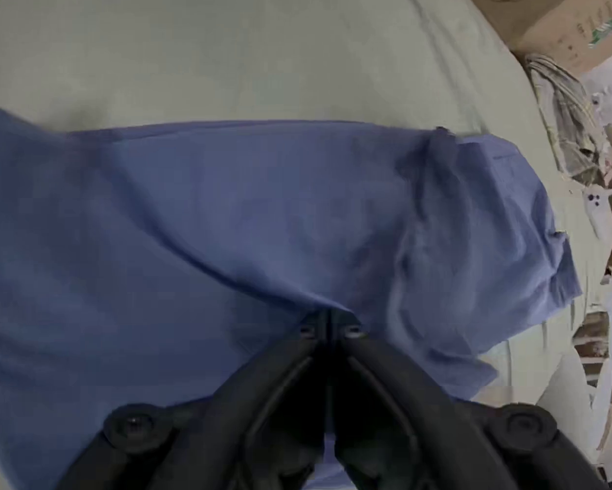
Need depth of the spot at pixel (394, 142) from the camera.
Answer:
0.164m
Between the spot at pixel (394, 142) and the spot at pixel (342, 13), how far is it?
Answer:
0.150m
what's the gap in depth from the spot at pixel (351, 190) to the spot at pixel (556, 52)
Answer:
0.274m
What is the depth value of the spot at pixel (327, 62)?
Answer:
0.170m
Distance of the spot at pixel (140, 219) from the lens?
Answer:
0.106m
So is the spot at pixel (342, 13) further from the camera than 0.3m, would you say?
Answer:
No
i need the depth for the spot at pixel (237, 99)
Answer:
0.138m
